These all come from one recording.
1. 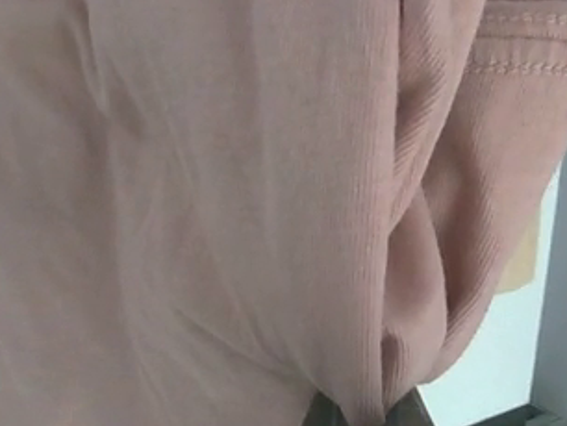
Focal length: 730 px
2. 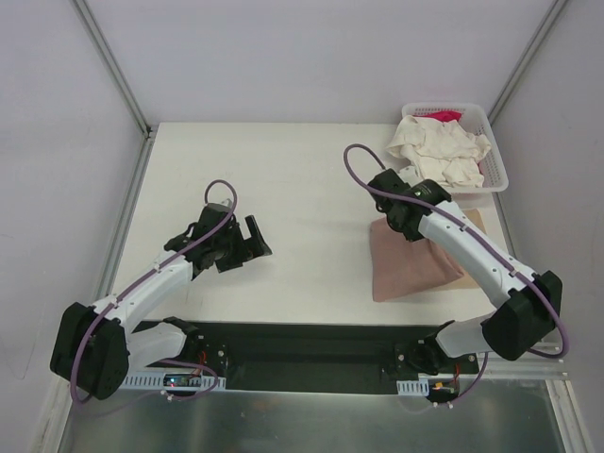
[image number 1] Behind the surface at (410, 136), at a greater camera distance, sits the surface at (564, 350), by 359 mm.
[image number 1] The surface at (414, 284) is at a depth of 141 mm.
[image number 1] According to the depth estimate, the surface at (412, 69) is 125 mm from the camera.
